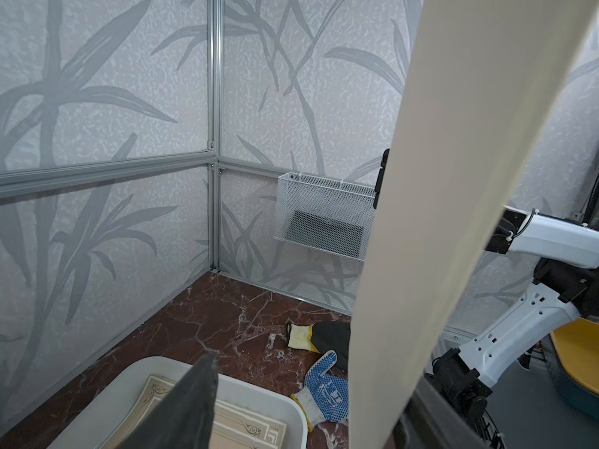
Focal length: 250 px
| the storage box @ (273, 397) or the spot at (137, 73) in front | the storage box @ (273, 397) |
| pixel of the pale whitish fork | not in the image |
